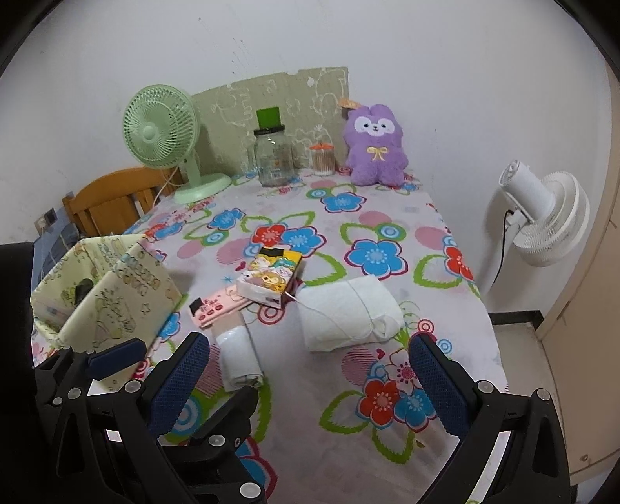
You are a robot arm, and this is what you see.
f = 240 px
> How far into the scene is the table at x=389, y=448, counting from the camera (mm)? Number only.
121
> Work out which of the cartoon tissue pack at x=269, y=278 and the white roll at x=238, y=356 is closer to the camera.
white roll
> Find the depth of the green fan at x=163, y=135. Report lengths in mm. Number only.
410
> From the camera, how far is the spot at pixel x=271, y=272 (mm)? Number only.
246
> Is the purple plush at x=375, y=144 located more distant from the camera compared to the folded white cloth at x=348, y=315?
Yes.
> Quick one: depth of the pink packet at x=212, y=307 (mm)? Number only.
238
